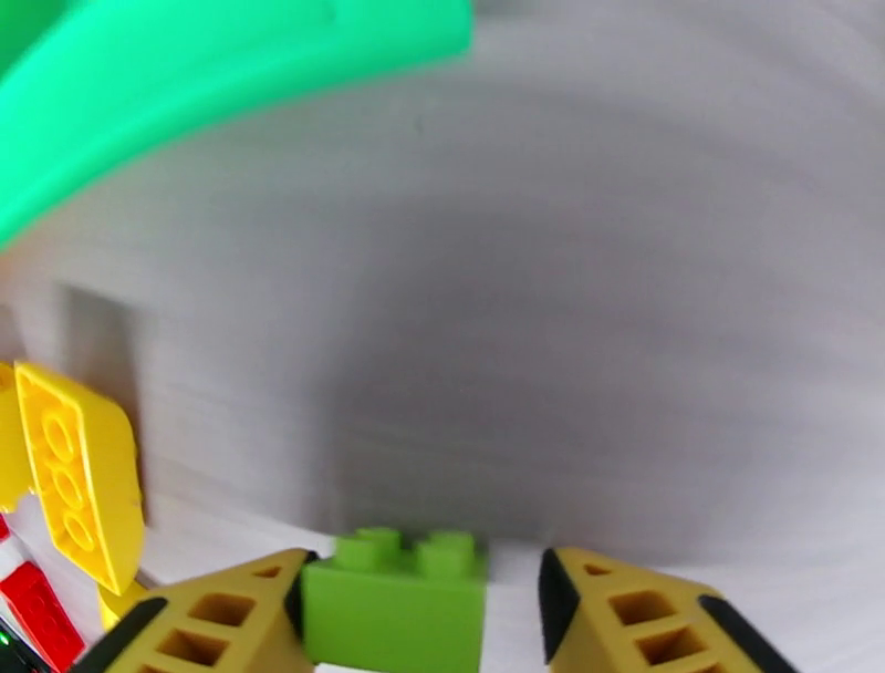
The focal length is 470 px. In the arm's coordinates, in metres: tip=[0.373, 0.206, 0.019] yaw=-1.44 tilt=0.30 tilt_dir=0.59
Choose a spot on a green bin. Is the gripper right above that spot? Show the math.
Green bin: pixel (166, 89)
Spot straight below the gripper: (450, 573)
Offset right in the picture: about -0.034 m
Offset up in the picture: about 0.089 m
Picture right, in the arm's axes = (cos(yaw), sin(yaw)) = (cos(-1.44), sin(-1.44)) = (0.130, -0.991)
Picture up, in the arm's axes = (-sin(yaw), cos(yaw)) = (0.991, 0.130)
Move = offset right * picture right + offset up * picture up = -0.034 * (0.130, -0.991) + 0.089 * (0.991, 0.130) = (0.084, 0.045) m
New position = tip + move = (0.373, 0.206) + (0.084, 0.045) = (0.457, 0.251) m
Length of the move = sqrt(0.084^2 + 0.045^2) = 0.095 m
Lined up (within 0.02 m)? 0.095 >= 0.02, so no
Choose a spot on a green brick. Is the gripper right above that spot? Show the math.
Green brick: pixel (389, 611)
Spot straight below the gripper: (450, 573)
Offset right in the picture: about -0.008 m
Offset up in the picture: about 0.007 m (as if seen from straight overhead; perspective puts the point's pixel below the landing spot)
Picture right, in the arm's axes = (cos(yaw), sin(yaw)) = (cos(-1.44), sin(-1.44)) = (0.130, -0.991)
Picture up, in the arm's axes = (-sin(yaw), cos(yaw)) = (0.991, 0.130)
Move = offset right * picture right + offset up * picture up = -0.008 * (0.130, -0.991) + 0.007 * (0.991, 0.130) = (0.006, 0.009) m
New position = tip + move = (0.373, 0.206) + (0.006, 0.009) = (0.379, 0.215) m
Length of the move = sqrt(0.006^2 + 0.009^2) = 0.011 m
Lined up (within 0.02 m)? 0.011 < 0.02, so yes
